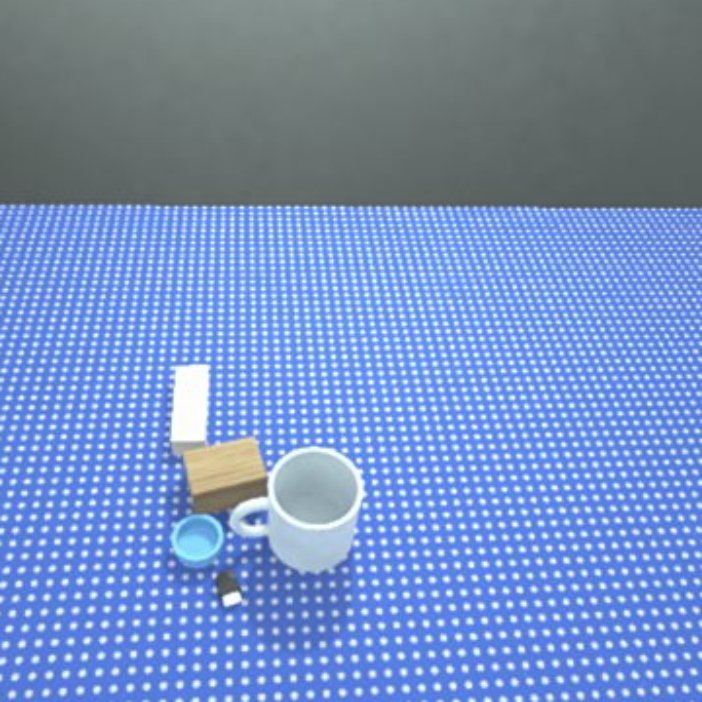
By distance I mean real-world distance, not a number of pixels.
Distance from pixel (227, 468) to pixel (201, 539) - 7.0 cm
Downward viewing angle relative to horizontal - 47°
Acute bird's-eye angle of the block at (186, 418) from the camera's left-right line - 84°
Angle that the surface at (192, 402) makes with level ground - 0°
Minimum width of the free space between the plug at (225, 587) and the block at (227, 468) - 6.6 cm
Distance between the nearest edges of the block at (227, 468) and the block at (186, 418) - 2.0 cm
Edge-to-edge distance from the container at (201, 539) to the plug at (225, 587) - 1.4 cm
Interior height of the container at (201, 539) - 1.5 cm
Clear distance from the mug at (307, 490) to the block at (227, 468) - 1.3 cm
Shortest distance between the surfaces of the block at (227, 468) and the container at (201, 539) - 0.8 cm
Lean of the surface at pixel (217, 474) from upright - 90°
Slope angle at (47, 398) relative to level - 0°
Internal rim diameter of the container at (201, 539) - 4.0 cm
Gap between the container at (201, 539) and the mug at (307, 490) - 1.4 cm
